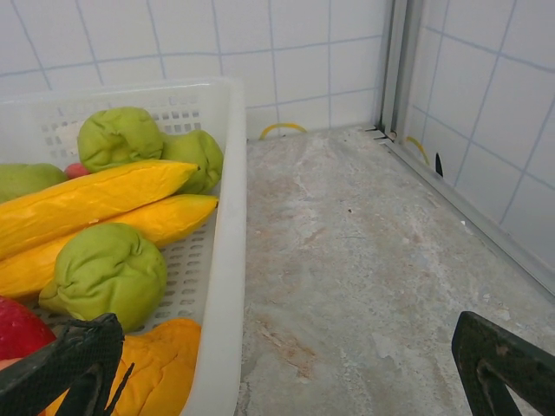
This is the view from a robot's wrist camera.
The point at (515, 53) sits 12.2 inches from the camera.
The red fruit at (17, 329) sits 7.5 inches from the camera.
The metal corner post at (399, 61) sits 17.9 inches from the camera.
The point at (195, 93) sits 12.9 inches from the camera.
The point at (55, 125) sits 13.2 inches from the camera.
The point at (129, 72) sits 16.4 inches from the camera.
